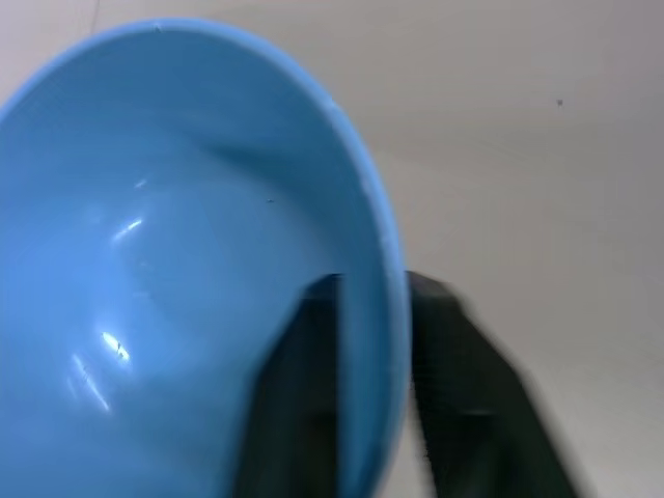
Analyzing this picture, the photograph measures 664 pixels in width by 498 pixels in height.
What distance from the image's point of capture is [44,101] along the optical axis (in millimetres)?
104

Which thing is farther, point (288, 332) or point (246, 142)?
point (246, 142)

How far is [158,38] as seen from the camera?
0.299 ft

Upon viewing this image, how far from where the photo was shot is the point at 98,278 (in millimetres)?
143

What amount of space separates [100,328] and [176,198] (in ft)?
0.18

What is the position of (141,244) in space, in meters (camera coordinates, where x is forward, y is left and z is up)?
(0.142, 0.066, 0.002)

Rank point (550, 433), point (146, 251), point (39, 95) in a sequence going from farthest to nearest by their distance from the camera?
point (146, 251) → point (39, 95) → point (550, 433)

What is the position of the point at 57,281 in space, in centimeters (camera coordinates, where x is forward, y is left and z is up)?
(13.8, 9.3, -1.1)

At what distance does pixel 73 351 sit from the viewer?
139 millimetres

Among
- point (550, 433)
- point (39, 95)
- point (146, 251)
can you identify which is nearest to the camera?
point (550, 433)

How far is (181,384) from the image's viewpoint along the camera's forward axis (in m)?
0.14

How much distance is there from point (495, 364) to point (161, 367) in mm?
112

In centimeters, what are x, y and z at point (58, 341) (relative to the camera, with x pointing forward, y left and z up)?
(13.8, 9.3, -3.1)

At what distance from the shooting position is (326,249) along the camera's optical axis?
0.12 metres

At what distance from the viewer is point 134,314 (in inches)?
5.59

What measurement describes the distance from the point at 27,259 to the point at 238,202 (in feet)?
0.24

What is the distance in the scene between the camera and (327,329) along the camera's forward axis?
0.07m

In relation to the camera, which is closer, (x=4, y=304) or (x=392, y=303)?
(x=392, y=303)

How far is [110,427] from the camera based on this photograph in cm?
13.4

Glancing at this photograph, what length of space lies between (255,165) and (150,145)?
1.34 inches

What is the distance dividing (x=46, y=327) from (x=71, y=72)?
86mm

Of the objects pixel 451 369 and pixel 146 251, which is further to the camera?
pixel 146 251
